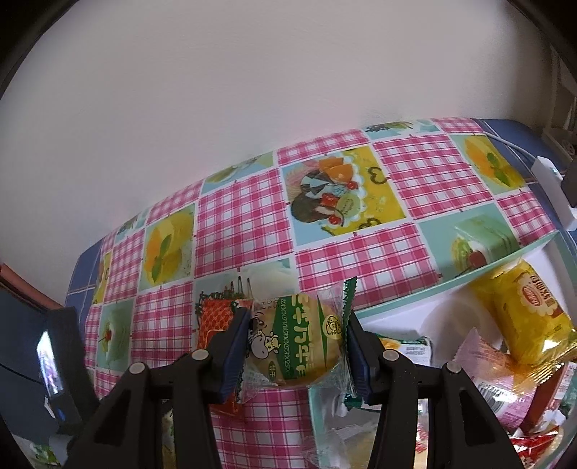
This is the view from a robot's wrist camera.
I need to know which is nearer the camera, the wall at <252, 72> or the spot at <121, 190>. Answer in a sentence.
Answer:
The wall at <252, 72> is closer to the camera.
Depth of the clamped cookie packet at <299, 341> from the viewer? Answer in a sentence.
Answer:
It's 90 millimetres away.
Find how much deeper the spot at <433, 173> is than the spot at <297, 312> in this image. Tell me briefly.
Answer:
Looks like 113 millimetres.
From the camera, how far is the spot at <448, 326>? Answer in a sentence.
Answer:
It's roughly 138 millimetres from the lens.
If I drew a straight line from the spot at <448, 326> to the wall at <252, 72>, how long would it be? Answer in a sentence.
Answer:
The distance is about 334 millimetres.
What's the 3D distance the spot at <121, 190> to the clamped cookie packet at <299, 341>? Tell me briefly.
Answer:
Around 419 millimetres, point to point.
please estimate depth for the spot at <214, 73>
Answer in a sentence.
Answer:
I'd say 192 millimetres.
